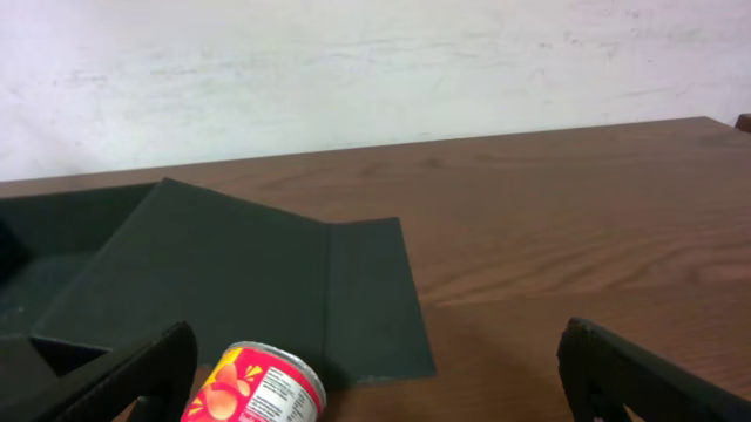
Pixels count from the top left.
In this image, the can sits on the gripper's left.
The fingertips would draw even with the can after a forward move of 0.065 m.
